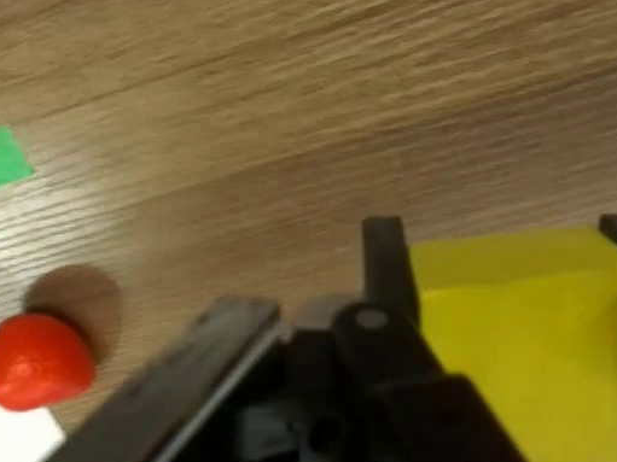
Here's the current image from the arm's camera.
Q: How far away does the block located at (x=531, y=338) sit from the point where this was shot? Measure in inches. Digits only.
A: 5.5
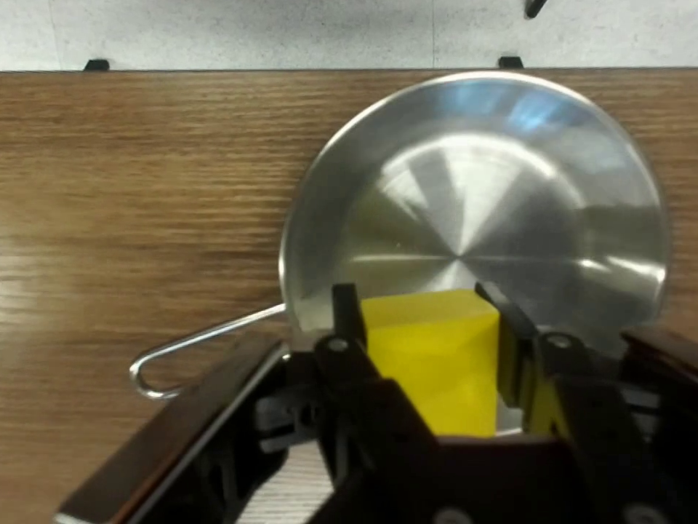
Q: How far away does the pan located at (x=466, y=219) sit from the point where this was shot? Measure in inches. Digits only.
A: 8.3
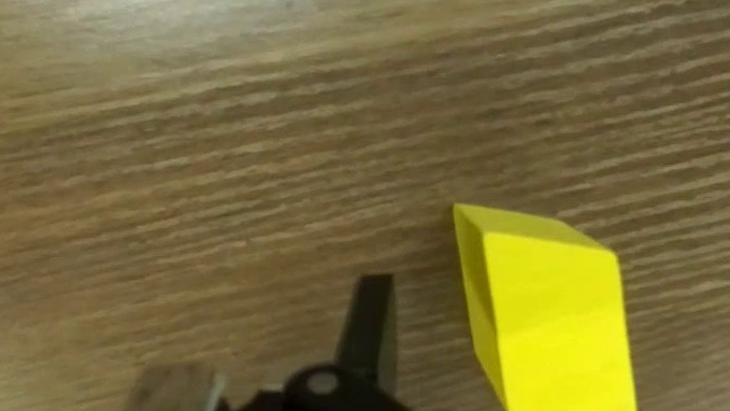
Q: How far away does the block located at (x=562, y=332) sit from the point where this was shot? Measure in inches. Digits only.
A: 6.0
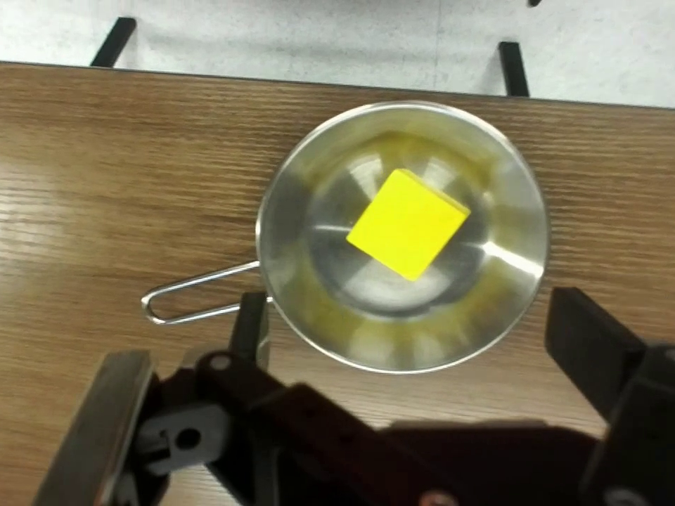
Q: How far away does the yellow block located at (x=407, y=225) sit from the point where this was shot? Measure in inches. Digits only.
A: 9.5
